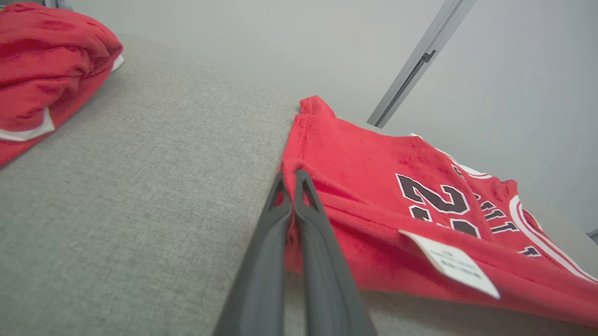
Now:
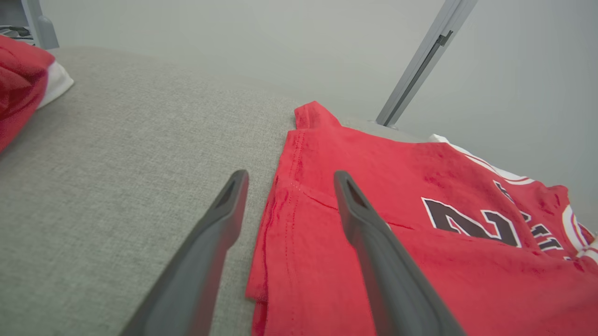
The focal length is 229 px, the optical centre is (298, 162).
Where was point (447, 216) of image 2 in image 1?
[414, 187]
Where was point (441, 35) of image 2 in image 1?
[426, 53]
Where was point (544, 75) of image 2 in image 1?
[512, 94]
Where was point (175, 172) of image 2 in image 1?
[214, 132]
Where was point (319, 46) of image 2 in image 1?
[320, 54]
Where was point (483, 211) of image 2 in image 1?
[442, 185]
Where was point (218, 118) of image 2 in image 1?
[240, 100]
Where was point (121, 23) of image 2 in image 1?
[140, 15]
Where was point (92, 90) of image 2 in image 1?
[140, 68]
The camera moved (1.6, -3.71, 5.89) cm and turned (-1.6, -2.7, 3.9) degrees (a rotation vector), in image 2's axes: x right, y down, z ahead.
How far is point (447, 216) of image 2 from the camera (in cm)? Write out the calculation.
Match in image 1: (414, 187)
Lens distortion: small
With the camera's turn undone = (414, 187) rotated by (1.6, 2.7, -3.9) degrees = (429, 173)
Disparity in y = 173 - 216 = -43 px
Pixels from centre = 173 - 162 = 11 px
Depth = (focal length · move down - pixels from centre · move ahead) / disparity = (229 · (-3.71) - 11 · 5.89) / (-43) = (-849.59 - 64.79) / (-43) = -914.38 / (-43) = 21.3 cm
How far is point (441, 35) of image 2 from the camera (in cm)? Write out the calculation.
Match in image 1: (426, 53)
Lens distortion: small
With the camera's turn undone = (426, 53) rotated by (1.6, 2.7, -3.9) degrees = (434, 33)
Disparity in x = 434 - 441 = -7 px, too small to triangulate
Depth ≈ 51.5 cm
